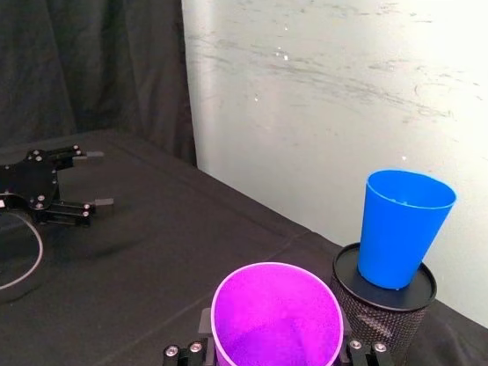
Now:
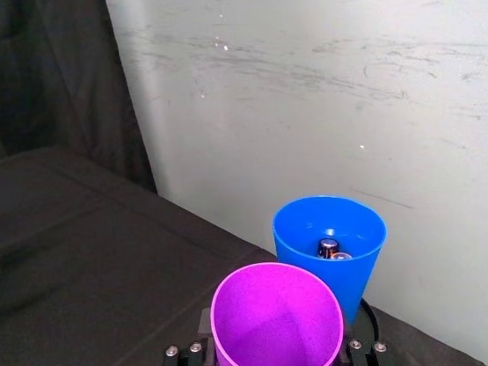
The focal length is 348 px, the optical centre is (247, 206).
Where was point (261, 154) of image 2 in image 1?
[305, 157]
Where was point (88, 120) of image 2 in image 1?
[147, 110]
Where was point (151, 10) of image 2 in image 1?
[219, 18]
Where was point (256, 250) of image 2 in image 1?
[308, 232]
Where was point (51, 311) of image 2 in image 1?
[134, 257]
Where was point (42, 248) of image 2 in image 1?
[119, 209]
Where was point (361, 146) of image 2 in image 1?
[403, 157]
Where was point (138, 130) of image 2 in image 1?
[190, 125]
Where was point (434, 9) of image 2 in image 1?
out of view
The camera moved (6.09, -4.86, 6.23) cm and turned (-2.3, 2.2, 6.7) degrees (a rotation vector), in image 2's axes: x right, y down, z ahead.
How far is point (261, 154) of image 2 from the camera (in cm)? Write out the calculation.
In image 1: (305, 157)
Lens distortion: small
Corrected for the turn = (305, 157) rotated by (2.3, -2.2, -6.7) degrees = (285, 137)
Disparity in x = 285 − 261 = 24 px
Pixels from centre = 285 − 247 = 38 px
Depth = (focal length × move right − pixels from centre × move ahead) ÷ disparity = (348 × 6.09 − 38 × 6.23) ÷ 24 = (2119.32 − 236.74) ÷ 24 = 1882.58 ÷ 24 = 78.4 cm
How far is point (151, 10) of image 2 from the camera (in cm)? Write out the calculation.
In image 1: (219, 18)
Lens distortion: small
Corrected for the turn = (219, 18) rotated by (2.3, -2.2, -6.7) degrees = (182, 4)
Disparity in x = 182 − 151 = 31 px
Pixels from centre = 182 − 247 = -65 px
Depth = (focal length × move right − pixels from centre × move ahead) ÷ disparity = (348 × 6.09 − (-65) × 6.23) ÷ 31 = (2119.32 − (-404.95)) ÷ 31 = 2524.27 ÷ 31 = 81.4 cm
